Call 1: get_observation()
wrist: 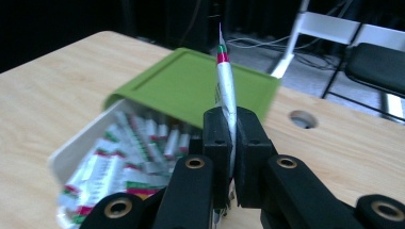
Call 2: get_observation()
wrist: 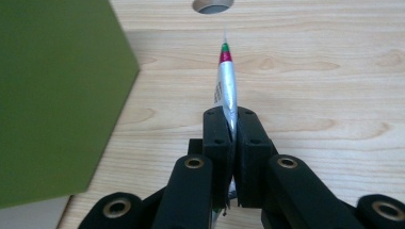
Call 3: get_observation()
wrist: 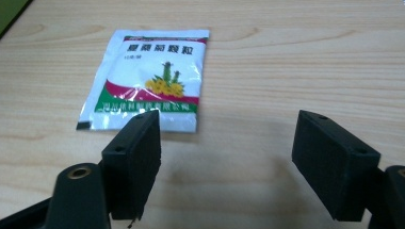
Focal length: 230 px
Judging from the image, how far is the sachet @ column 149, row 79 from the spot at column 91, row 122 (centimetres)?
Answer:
4.2 centimeters
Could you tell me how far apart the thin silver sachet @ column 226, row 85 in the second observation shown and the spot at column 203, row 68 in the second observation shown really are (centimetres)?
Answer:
11.6 centimeters
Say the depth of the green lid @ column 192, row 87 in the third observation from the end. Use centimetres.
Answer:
24.7 centimeters
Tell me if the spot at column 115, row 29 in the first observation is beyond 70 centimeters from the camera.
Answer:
yes
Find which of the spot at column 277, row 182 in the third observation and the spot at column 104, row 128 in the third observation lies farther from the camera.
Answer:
the spot at column 104, row 128 in the third observation
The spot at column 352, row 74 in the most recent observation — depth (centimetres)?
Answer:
13.9 centimeters
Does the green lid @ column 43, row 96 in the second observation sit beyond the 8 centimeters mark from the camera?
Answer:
yes
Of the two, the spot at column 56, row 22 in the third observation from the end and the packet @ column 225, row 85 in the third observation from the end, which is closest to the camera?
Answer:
the packet @ column 225, row 85 in the third observation from the end
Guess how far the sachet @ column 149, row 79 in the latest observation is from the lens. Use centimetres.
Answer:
14.1 centimeters
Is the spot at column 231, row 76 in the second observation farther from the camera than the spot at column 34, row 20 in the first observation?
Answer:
no
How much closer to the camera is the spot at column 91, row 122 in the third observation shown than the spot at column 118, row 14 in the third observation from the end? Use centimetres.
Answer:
136.7 centimeters
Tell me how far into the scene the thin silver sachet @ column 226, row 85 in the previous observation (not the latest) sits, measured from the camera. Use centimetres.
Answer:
10.0 centimeters
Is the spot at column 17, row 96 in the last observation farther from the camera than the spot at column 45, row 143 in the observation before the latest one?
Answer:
yes
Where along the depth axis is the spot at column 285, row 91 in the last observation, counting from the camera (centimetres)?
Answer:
13.5 centimeters
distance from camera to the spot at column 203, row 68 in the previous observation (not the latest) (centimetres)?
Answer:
21.3 centimeters
